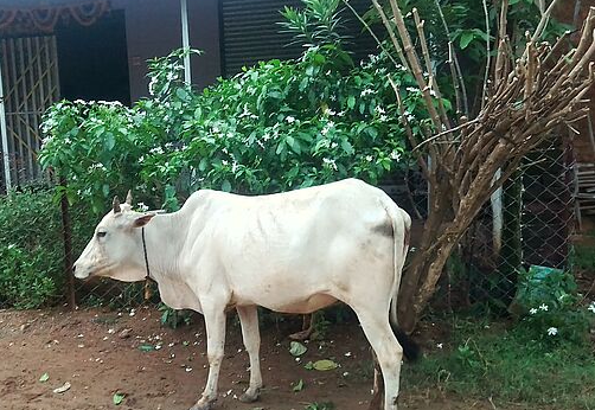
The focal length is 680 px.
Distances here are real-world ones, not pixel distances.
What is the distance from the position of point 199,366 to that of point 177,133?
1682mm

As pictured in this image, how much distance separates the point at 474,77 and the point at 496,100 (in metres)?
1.55

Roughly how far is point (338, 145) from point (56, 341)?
2.67 m

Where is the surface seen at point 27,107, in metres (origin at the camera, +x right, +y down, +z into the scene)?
(-3.66, -1.33, 9.20)

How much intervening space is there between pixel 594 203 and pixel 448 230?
401cm

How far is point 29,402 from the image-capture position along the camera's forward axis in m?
4.21

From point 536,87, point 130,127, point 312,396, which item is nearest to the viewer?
point 536,87

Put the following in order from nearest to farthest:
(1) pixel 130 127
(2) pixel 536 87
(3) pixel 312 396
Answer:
(2) pixel 536 87
(3) pixel 312 396
(1) pixel 130 127

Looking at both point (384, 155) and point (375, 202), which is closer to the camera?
point (375, 202)

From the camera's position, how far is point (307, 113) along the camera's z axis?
475 cm

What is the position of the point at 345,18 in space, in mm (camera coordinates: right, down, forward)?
(413, -1613, 5921)

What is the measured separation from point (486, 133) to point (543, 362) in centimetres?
154

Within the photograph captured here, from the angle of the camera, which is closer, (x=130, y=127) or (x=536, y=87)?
(x=536, y=87)

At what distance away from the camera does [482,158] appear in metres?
3.84

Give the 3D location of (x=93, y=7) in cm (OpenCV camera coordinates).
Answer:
(-242, -233, 804)

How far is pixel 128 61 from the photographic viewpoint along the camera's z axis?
8.70 meters

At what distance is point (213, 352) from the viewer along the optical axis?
388cm

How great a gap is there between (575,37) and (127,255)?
5047 mm

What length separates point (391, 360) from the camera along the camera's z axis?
349 centimetres

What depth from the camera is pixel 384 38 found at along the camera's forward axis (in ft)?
19.0

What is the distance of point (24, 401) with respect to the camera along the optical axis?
4237 mm

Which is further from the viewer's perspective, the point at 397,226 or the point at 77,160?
the point at 77,160

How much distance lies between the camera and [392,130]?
14.7 feet
